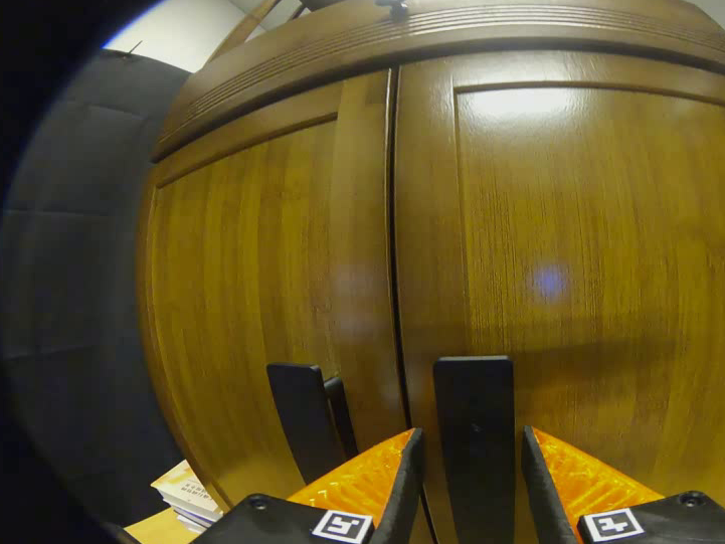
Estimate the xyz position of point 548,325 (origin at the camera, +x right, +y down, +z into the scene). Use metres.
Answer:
(0.082, 0.027, 0.125)

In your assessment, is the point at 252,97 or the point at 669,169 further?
the point at 252,97

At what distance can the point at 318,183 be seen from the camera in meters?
0.18

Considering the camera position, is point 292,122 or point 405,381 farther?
point 292,122

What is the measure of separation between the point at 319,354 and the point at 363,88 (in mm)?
182

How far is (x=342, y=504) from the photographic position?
3.06 inches

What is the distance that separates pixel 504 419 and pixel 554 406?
3.4 cm

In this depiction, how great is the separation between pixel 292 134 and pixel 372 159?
0.07 meters

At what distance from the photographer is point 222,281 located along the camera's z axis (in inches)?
8.47

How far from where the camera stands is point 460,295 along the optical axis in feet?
0.47

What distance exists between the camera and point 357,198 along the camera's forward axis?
0.565 feet

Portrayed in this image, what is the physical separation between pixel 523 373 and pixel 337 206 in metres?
0.14

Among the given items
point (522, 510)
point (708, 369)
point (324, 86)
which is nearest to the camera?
point (708, 369)

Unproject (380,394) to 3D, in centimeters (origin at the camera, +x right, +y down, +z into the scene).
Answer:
(0.6, 7.3, 16.1)

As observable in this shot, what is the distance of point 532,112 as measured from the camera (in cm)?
13.0

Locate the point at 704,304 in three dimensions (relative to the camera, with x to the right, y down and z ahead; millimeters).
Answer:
(159, 14, 89)

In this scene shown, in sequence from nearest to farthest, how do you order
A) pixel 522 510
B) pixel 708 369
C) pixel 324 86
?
pixel 708 369 → pixel 522 510 → pixel 324 86

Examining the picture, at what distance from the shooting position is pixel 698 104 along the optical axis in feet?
0.27

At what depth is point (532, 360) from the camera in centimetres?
12.8

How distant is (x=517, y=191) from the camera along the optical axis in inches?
5.26

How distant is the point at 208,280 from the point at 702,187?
0.31m

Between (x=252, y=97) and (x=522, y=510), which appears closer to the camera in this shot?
(x=522, y=510)
